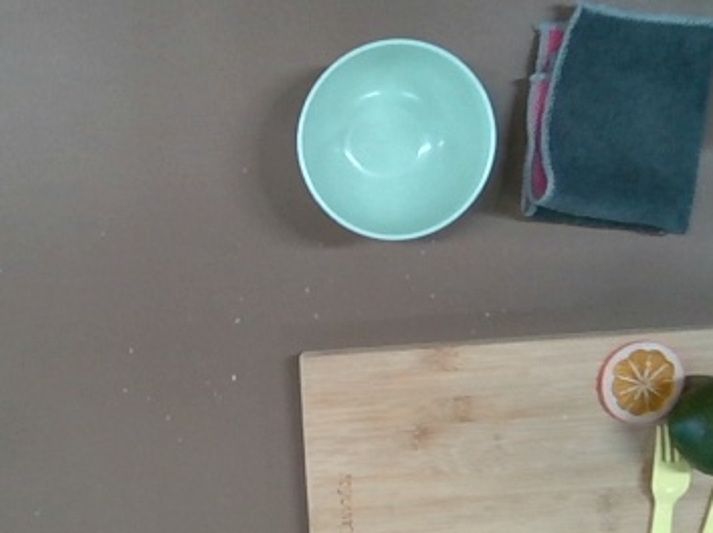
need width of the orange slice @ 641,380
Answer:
Roughly 5.7 cm
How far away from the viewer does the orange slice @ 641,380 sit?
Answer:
Roughly 53.3 cm
